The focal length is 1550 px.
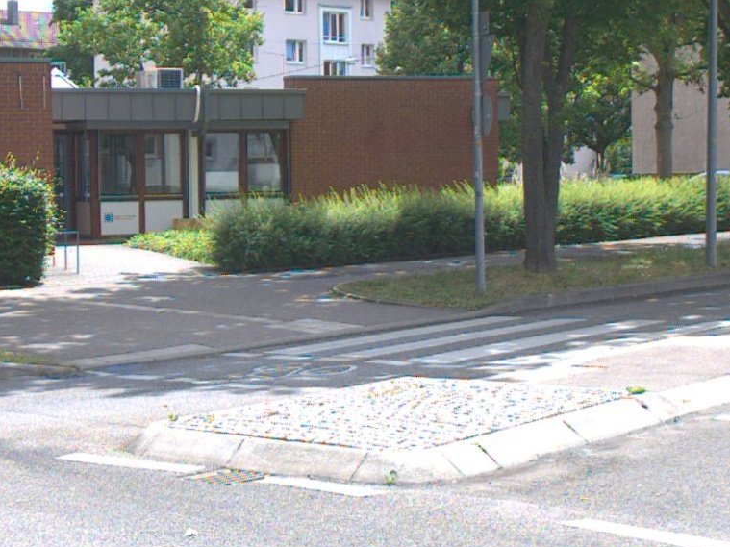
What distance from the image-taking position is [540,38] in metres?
23.5

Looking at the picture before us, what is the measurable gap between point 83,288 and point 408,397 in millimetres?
13457

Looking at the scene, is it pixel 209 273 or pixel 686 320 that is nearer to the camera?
pixel 686 320

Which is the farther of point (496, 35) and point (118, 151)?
point (118, 151)

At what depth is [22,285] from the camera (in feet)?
80.7

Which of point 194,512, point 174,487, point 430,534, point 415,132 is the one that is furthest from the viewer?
point 415,132

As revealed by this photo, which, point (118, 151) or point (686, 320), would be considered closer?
point (686, 320)

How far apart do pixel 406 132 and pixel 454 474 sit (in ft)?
94.2

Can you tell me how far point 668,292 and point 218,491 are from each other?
49.8ft

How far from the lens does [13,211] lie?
2392cm

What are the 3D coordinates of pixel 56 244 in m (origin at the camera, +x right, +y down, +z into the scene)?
(-6.03, -0.53, 29.99)

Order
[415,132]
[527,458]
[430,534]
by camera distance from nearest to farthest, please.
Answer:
[430,534] < [527,458] < [415,132]

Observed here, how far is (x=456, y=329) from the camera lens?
61.5 feet

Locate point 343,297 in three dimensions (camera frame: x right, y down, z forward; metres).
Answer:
(-0.31, 0.33, 22.46)

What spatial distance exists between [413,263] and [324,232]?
1696 mm

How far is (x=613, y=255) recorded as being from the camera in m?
28.5

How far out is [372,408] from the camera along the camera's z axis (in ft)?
35.8

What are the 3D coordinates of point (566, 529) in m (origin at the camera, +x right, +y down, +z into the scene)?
(0.94, 1.14, 7.52)

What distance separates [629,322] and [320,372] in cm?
508

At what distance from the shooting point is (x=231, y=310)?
20.7 m

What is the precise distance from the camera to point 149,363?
16528mm

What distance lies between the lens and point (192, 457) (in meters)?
10.2

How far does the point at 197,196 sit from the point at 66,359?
1885 centimetres
